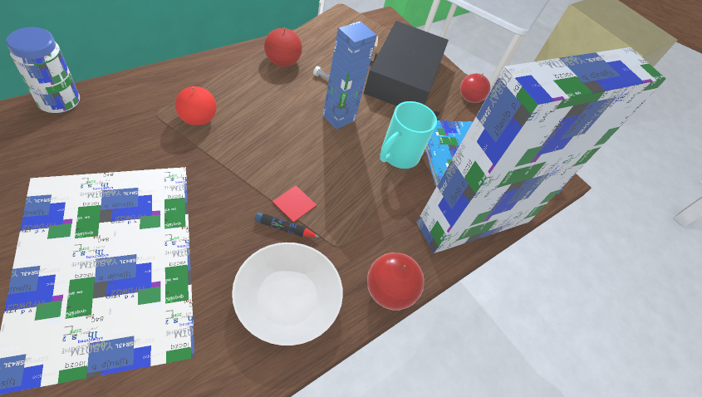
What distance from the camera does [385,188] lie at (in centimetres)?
72.6

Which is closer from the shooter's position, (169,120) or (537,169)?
(537,169)

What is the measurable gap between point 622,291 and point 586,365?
0.384m

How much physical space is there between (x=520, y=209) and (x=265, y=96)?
485mm

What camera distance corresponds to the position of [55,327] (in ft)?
1.687

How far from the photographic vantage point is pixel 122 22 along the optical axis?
1.020m

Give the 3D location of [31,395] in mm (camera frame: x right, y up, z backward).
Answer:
(-348, -215, -471)

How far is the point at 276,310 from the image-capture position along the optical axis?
0.570 m

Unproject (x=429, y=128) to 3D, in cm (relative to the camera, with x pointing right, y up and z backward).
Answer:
(13.3, 11.9, -73.8)

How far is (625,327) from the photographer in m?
1.581

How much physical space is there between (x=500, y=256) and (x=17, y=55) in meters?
1.544

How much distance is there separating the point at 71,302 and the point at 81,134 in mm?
283

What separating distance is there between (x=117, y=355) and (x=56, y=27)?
0.797 m

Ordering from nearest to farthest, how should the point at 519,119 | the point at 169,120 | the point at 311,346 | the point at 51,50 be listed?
1. the point at 519,119
2. the point at 311,346
3. the point at 51,50
4. the point at 169,120

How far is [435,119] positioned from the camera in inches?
28.07

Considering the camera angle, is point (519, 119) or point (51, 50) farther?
point (51, 50)

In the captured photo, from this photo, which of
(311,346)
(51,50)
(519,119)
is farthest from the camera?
(51,50)

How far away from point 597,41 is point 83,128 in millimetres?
2063

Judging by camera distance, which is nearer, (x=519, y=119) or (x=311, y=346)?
(x=519, y=119)

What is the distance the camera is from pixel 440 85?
3.005ft

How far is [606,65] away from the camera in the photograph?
1.601 ft

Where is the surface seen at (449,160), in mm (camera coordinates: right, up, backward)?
(175, 68, -774)

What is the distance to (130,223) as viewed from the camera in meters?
0.608
